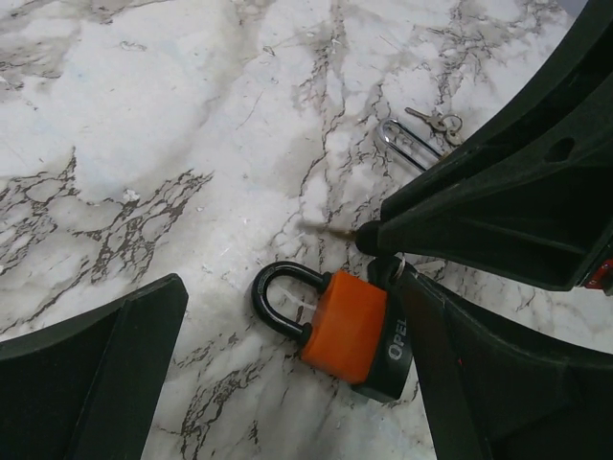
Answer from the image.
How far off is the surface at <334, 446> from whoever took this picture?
15.2 centimeters
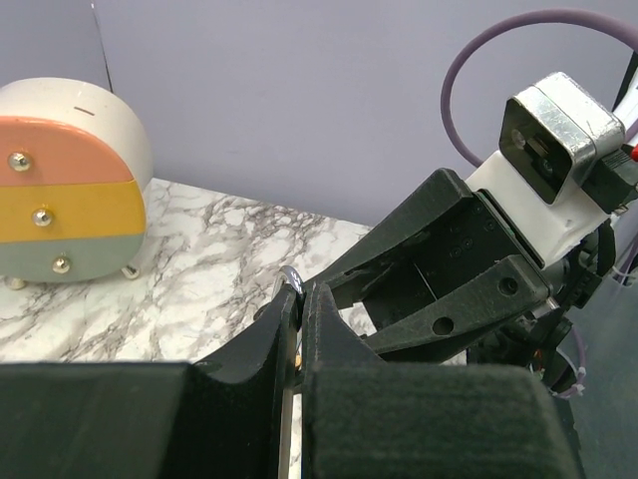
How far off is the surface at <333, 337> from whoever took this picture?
9.2 centimeters
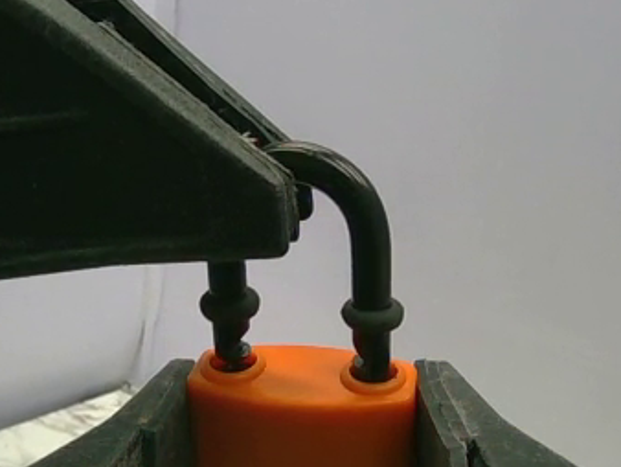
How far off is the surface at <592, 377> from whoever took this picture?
63.3 centimeters
